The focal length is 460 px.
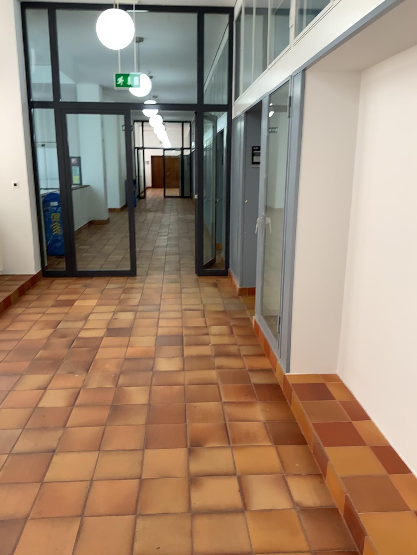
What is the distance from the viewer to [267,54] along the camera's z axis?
4.19 meters

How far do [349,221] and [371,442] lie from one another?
1.39m

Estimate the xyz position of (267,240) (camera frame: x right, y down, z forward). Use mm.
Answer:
(481, -249, 3730)

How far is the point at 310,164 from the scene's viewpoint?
9.99ft

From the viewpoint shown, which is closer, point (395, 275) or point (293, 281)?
point (395, 275)

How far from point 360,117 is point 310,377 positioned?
1.80 m

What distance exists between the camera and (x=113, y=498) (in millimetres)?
2230

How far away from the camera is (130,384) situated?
3391 mm

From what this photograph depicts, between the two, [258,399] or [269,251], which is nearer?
[258,399]

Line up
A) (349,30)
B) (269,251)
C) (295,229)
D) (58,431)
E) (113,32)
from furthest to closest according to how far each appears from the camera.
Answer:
(113,32) > (269,251) > (295,229) > (58,431) > (349,30)

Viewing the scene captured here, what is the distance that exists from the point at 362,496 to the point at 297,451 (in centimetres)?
55

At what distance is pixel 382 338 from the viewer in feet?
8.47

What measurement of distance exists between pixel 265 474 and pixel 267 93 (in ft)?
8.67

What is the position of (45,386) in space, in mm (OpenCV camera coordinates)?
(-1177, 834, 3352)

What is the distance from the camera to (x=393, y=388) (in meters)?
2.44

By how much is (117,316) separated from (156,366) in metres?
1.26

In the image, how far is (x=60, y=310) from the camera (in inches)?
197

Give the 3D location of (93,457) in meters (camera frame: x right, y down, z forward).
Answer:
(-0.63, 1.03, 2.54)

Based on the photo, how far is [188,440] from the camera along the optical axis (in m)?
2.72

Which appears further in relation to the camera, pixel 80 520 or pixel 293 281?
pixel 293 281

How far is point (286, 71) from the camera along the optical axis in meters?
3.03

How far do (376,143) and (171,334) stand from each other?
2.53 m

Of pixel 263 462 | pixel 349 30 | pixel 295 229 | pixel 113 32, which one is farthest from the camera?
pixel 113 32
